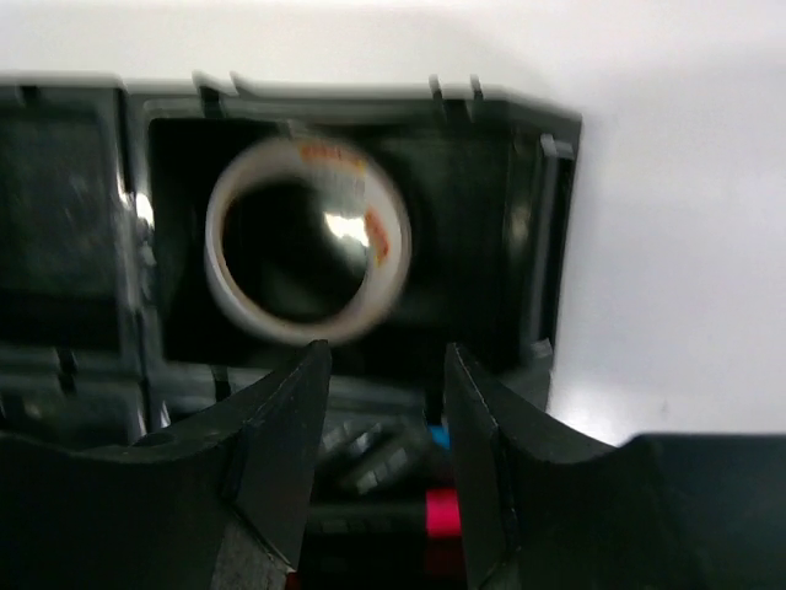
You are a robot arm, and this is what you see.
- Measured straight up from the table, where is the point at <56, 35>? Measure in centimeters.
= 0.0
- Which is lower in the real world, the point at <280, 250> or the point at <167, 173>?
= point at <280, 250>
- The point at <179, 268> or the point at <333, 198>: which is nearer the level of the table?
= point at <333, 198>
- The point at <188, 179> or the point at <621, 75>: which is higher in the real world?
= point at <188, 179>
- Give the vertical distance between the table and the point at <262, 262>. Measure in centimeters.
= 4.9
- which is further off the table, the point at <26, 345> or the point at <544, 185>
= point at <26, 345>
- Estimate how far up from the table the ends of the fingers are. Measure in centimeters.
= 11.9
